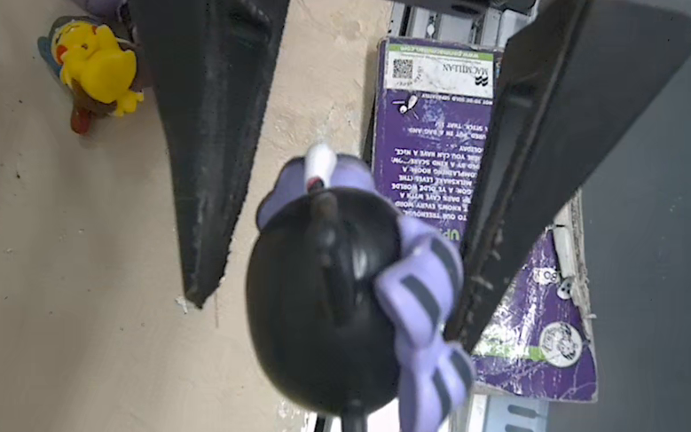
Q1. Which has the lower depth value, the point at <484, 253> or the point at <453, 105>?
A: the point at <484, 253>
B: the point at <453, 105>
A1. A

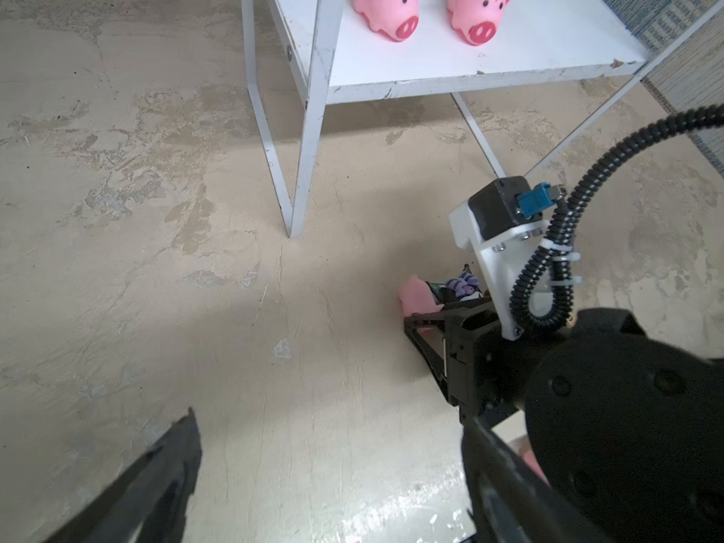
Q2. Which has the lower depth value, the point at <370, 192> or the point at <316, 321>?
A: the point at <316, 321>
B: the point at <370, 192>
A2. A

